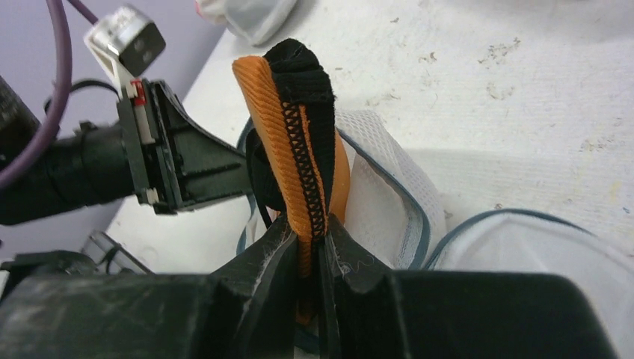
Q: Camera-to-point at column 88, row 92 range? (in m) A rough figure will do. Return JSON.
A: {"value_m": 0.59}
Q: Guess how far the point at column 26, row 218 is from the lens. (in m) A rough figure will do. Return JSON.
A: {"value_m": 0.23}
Q: I'd like the distance from the camera to the point at column 549, row 156. (in m) A rough figure will do. Return JSON.
A: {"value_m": 0.24}
Q: Between the point at column 88, row 92 and the point at column 271, row 238, what's the distance? (in m) A rough figure will do. Return JSON.
A: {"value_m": 0.66}
Q: Which lies at the greater depth: the point at column 271, row 238 or the point at column 377, row 79? Return JSON.
A: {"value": "point at column 377, row 79"}
Q: Next: the point at column 87, row 261 or the point at column 605, row 299, which is closer to the camera? Return JSON.
A: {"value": "point at column 605, row 299"}
